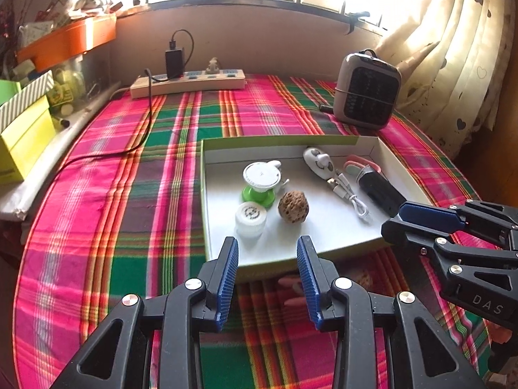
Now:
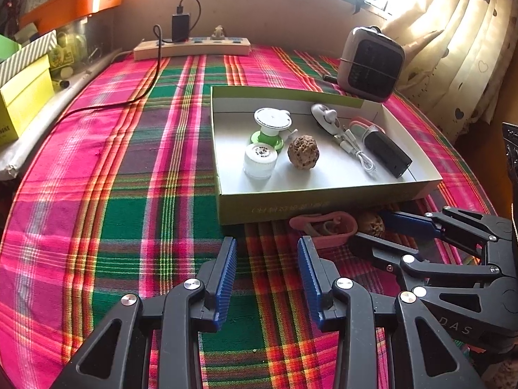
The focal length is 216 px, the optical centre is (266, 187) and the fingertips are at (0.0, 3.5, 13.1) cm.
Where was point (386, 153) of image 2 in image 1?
[380, 194]
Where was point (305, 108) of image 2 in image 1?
[298, 153]
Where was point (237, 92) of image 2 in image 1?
[227, 143]
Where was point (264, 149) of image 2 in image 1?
[253, 209]
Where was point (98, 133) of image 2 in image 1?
[98, 185]
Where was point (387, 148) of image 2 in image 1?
[381, 189]
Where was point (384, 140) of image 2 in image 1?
[379, 181]
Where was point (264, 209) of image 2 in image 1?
[251, 274]
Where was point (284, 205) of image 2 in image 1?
[270, 269]
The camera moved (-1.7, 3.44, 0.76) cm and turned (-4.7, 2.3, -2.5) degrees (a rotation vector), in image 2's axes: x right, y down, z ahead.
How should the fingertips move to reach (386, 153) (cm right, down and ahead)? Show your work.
Same point in image 1: (380, 194)
Lens distortion: too large to triangulate
Depth by eye ≈ 21.6 cm
Right of the camera ≈ 13.6 cm
Down from the camera ≈ -3.9 cm
Offset = (right, down, depth) − fingertips = (13.6, -3.9, 21.6) − (0.0, 3.5, 13.1) = (13.6, -7.4, 8.5) cm
Between the fingers? no
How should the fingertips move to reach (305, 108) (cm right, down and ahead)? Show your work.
Same point in image 1: (298, 153)
Lens distortion: too large to triangulate
Depth by eye ≈ 25.3 cm
Right of the camera ≈ 4.9 cm
Down from the camera ≈ -9.8 cm
Offset = (right, down, depth) − fingertips = (4.9, -9.8, 25.3) − (0.0, 3.5, 13.1) = (4.9, -13.3, 12.2) cm
Between the fingers? no
